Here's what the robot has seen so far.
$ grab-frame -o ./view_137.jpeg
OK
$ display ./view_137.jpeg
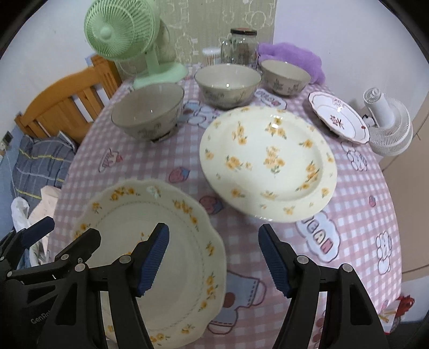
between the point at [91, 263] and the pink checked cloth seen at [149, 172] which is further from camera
The pink checked cloth seen at [149, 172], it's more distant.

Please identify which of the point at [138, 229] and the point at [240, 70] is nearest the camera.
The point at [138, 229] is in front.

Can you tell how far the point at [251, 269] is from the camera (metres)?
0.175 m.

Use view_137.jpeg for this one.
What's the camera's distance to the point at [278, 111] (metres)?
I'd estimate 0.259 m.

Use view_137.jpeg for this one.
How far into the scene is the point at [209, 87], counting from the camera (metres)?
It's 0.241 m away.

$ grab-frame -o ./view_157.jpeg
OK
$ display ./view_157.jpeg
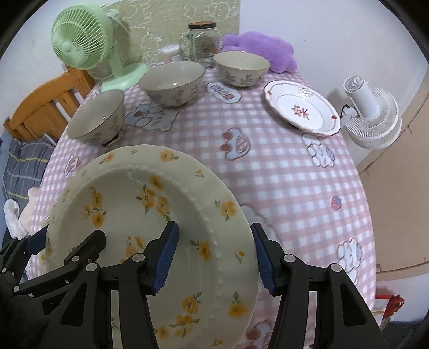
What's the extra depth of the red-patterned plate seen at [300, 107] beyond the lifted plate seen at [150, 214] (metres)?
Something like 0.171 m.

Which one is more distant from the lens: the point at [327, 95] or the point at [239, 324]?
The point at [327, 95] lies farther out.

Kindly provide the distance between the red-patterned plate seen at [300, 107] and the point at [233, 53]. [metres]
The distance is about 0.206 m.

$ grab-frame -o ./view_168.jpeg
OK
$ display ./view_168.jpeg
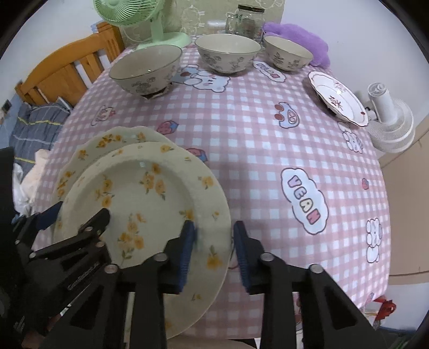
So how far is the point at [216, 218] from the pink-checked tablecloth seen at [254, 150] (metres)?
Looks like 0.132 m.

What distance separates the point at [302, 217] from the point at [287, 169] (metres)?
~0.067 m

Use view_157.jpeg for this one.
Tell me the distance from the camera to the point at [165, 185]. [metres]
About 0.124 m from the camera.

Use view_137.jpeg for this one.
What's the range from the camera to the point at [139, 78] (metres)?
The depth is 0.393 m.

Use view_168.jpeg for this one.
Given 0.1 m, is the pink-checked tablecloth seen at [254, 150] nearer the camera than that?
no

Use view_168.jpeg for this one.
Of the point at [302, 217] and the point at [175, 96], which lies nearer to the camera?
The point at [302, 217] is closer.

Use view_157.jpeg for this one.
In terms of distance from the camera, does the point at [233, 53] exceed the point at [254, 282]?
yes

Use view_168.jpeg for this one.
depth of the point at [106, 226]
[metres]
Depth: 0.141 m.

